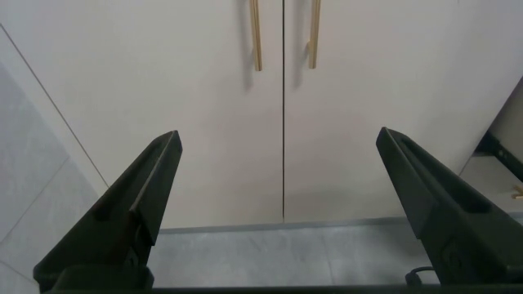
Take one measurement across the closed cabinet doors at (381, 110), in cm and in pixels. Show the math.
True span ≈ 44.1 cm
Edges: (285, 110), (499, 110)
Apparent span = 499 − 285 = 214 px
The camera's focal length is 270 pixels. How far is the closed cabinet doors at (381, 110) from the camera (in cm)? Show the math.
Distance = focal length × true span / apparent span = 270 × 44.1 / 214 = 55.6 cm
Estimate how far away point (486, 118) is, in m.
0.555
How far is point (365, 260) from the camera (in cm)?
71.6
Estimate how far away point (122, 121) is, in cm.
52.5
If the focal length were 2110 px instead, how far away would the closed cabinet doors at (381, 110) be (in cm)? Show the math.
Distance = focal length × true span / apparent span = 2110 × 44.1 / 214 = 434.8 cm
